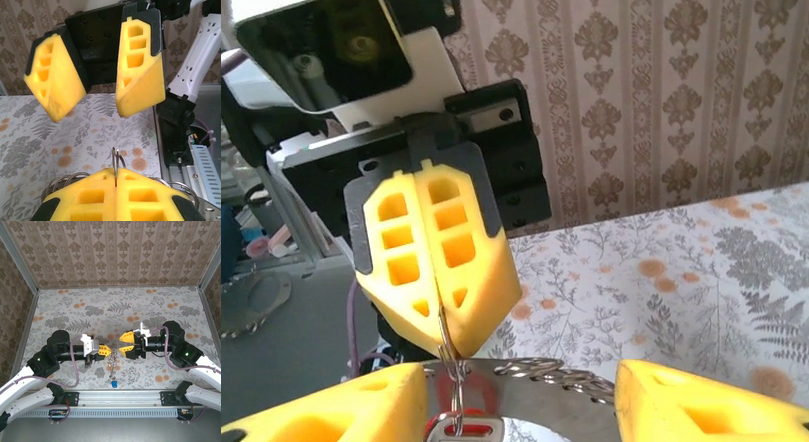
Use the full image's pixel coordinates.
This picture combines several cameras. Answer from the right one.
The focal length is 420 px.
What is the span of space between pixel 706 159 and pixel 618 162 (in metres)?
0.166

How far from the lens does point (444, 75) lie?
6.52 inches

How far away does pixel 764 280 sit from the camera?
0.547m

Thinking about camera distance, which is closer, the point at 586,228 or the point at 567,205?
the point at 586,228

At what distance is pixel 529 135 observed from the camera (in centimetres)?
18.7

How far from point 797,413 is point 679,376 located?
0.064 ft

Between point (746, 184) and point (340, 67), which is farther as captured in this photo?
point (746, 184)

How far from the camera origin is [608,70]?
2.200ft

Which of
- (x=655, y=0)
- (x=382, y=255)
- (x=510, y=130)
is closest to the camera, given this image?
(x=382, y=255)

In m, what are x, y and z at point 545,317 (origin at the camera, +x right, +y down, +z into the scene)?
(0.042, 0.131, 0.561)

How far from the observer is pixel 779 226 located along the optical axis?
0.635 meters

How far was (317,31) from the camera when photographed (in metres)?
0.116

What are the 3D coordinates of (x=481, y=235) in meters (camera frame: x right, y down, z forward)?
(-0.011, 0.005, 0.136)

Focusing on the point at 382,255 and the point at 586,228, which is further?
the point at 586,228

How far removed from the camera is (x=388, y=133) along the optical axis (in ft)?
0.536

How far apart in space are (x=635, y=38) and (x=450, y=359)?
65.3cm

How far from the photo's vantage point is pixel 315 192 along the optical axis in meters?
0.170

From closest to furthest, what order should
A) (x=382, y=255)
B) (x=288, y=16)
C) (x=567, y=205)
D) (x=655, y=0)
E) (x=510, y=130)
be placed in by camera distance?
(x=288, y=16) < (x=382, y=255) < (x=510, y=130) < (x=655, y=0) < (x=567, y=205)

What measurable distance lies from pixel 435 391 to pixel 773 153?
84.2cm

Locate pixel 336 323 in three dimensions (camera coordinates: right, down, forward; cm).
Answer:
(-26.8, 15.3, 62.1)

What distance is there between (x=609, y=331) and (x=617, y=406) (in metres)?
0.450

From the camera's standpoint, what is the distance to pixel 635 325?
0.522 metres

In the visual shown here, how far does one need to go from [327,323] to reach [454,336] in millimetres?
578
